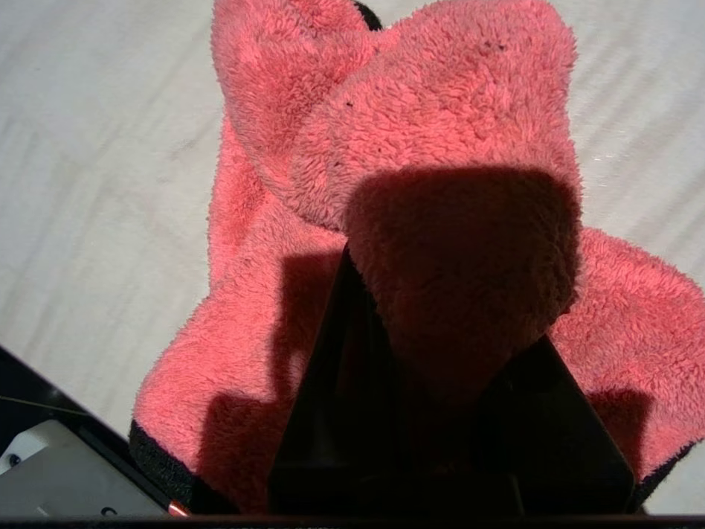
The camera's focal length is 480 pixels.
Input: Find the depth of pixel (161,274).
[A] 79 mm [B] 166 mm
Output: B
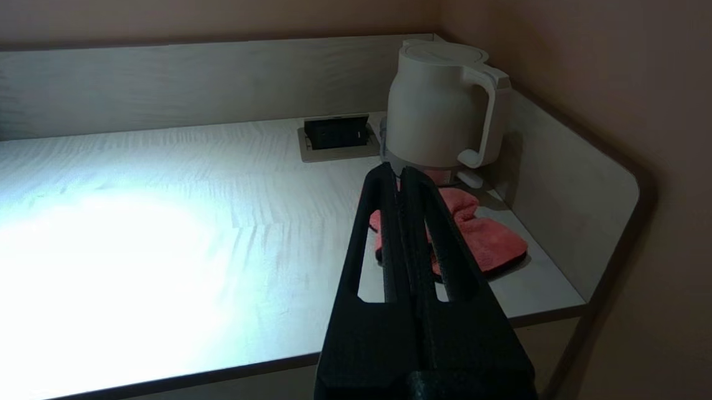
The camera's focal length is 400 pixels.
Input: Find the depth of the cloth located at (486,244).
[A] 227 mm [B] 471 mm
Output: B
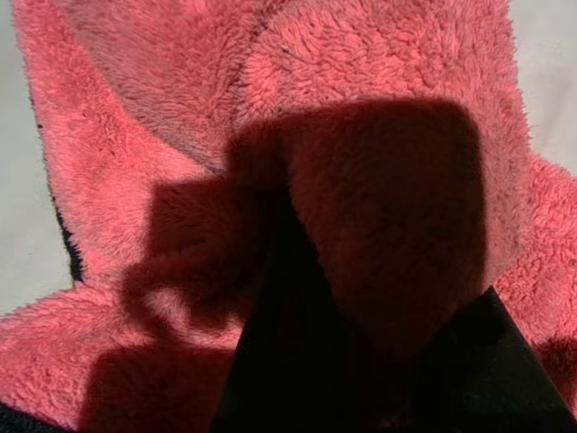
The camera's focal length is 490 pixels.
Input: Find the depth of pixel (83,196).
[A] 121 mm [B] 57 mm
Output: A
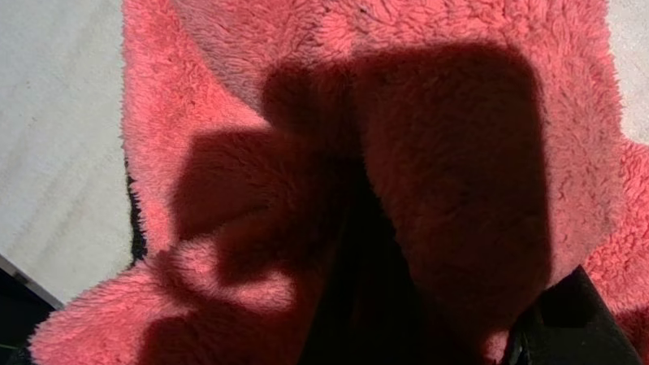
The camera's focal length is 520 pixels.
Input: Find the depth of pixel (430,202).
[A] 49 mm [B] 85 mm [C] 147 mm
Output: B
